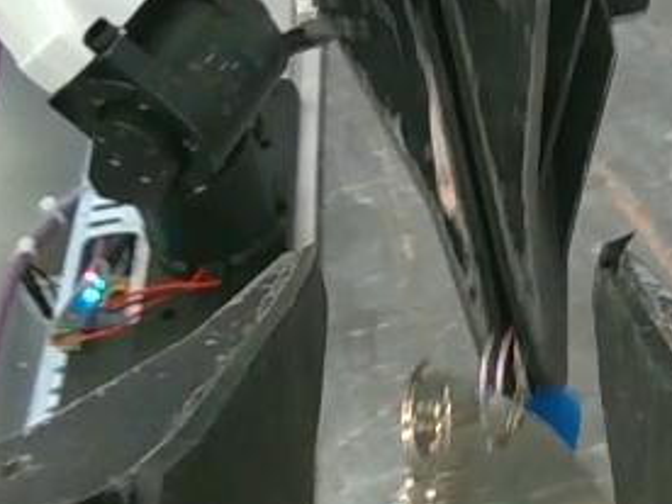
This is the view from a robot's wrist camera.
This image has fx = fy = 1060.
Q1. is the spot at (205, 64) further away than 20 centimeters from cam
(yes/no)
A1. yes

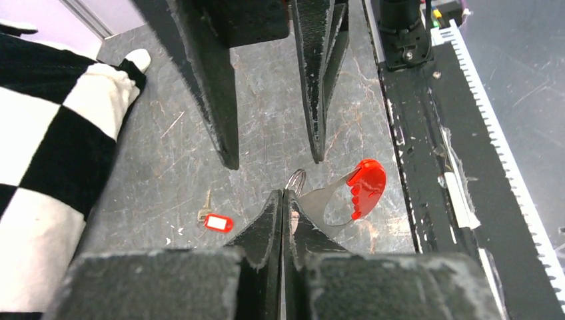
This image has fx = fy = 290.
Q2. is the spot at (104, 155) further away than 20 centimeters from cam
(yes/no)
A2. yes

